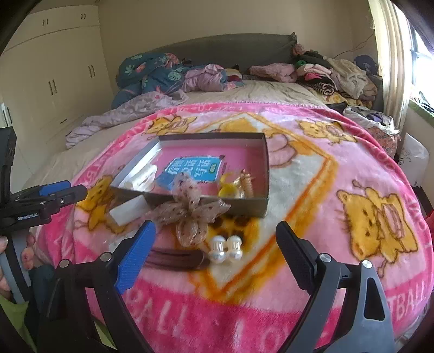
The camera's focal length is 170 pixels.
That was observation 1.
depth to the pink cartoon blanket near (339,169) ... 30.7 centimetres
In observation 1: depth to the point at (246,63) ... 160.0 centimetres
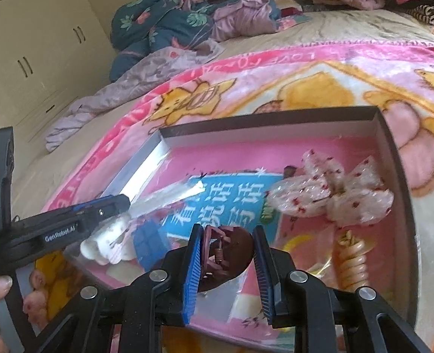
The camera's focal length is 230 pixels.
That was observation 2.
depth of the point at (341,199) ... 13.1 centimetres
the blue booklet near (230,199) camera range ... 22.3 centimetres
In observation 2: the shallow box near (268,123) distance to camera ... 26.3 centimetres
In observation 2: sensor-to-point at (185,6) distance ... 103.2 centimetres
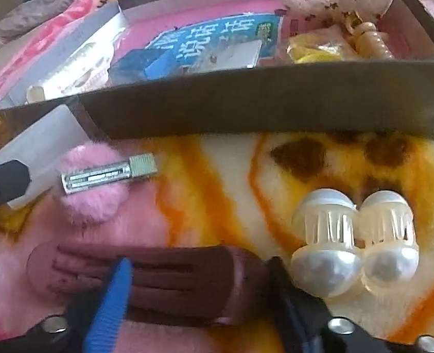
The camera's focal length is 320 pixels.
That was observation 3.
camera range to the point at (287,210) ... 12.8 centimetres
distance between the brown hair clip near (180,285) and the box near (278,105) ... 8.8 centimetres
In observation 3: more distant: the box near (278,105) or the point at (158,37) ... the point at (158,37)
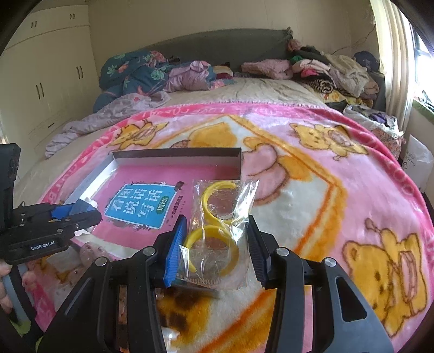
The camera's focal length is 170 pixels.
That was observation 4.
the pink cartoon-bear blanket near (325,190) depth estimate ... 22.5 centimetres
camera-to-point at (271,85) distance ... 98.6 centimetres
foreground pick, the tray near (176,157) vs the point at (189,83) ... the tray near (176,157)
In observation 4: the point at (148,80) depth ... 100.9 centimetres
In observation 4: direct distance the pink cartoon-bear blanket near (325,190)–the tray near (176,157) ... 27.4 centimetres
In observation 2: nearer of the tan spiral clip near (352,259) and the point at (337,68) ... the tan spiral clip near (352,259)
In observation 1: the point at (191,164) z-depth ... 37.3 centimetres
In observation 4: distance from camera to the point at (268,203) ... 22.6 centimetres
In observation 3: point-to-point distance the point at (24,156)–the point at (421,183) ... 20.5 centimetres
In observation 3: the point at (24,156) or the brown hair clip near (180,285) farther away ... the point at (24,156)
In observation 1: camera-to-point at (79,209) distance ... 28.1 centimetres
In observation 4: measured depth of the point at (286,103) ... 60.2 centimetres
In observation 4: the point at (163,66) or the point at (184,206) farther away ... the point at (163,66)
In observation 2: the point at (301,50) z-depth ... 51.8 centimetres
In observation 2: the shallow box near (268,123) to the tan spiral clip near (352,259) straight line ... 18.6 centimetres
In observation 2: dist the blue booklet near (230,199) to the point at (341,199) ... 11.4 centimetres
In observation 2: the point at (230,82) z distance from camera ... 47.5 centimetres
